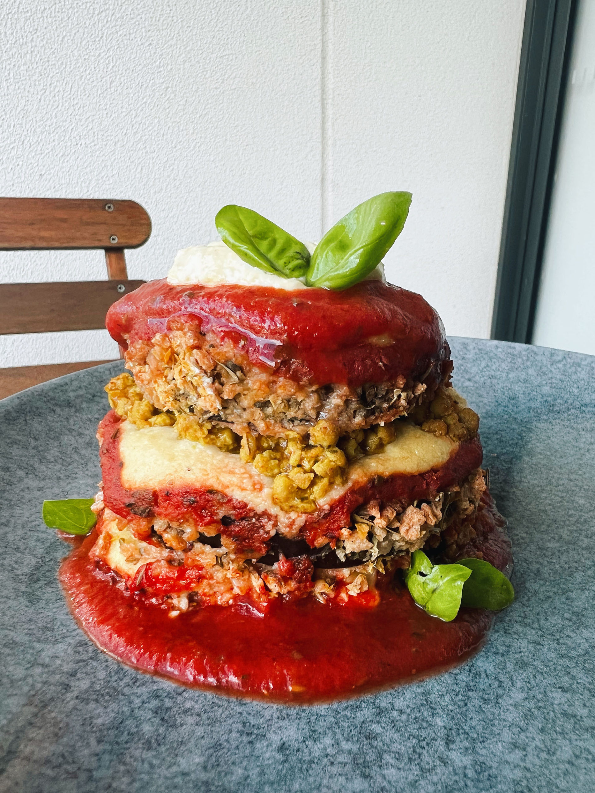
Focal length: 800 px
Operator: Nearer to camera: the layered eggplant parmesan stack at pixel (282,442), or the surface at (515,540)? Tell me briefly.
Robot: Looks like the layered eggplant parmesan stack at pixel (282,442).
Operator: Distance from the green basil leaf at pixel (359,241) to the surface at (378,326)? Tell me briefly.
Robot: About 20 mm, straight-line.
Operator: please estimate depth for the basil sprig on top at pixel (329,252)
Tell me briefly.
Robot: Depth: 187 mm.
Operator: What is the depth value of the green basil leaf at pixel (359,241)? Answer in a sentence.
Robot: It's roughly 181 mm from the lens.
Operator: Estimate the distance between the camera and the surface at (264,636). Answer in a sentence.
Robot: It's about 187 mm away.
